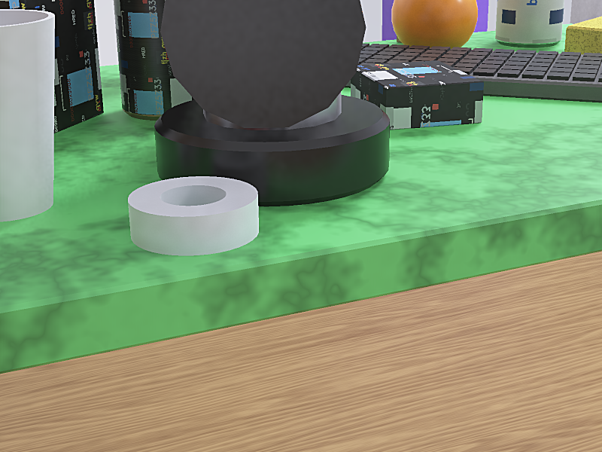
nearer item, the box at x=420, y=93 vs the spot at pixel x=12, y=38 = The spot at pixel x=12, y=38
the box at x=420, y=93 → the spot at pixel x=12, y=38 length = 29.2 cm
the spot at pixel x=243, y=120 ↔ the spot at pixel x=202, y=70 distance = 3.3 cm
